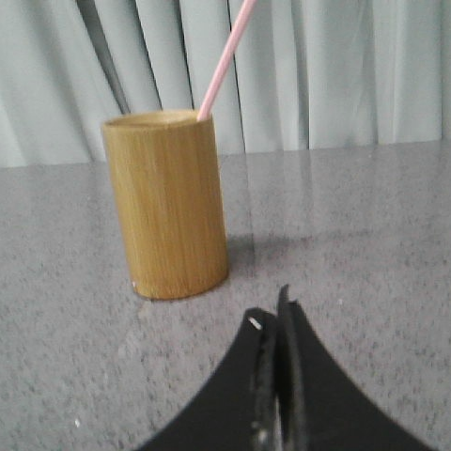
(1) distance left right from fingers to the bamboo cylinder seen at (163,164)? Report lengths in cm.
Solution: left: 7.5
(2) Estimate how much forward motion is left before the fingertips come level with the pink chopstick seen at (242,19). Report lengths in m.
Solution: 0.256
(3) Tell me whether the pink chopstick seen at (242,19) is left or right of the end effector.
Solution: left
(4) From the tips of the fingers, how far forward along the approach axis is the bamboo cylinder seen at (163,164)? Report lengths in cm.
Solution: 21.1
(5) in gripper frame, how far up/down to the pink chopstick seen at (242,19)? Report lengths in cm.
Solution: up: 8.5
